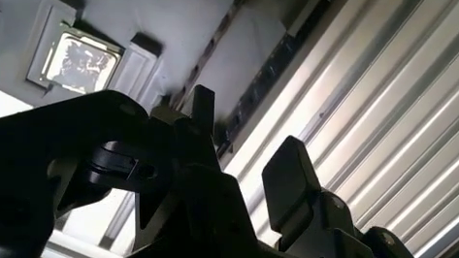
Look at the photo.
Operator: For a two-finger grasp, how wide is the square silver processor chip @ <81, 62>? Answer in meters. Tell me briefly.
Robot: The estimated width of the square silver processor chip @ <81, 62> is 0.033m.
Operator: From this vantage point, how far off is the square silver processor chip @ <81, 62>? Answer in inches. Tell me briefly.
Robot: From where the picture was taken, the square silver processor chip @ <81, 62> is about 8.3in away.
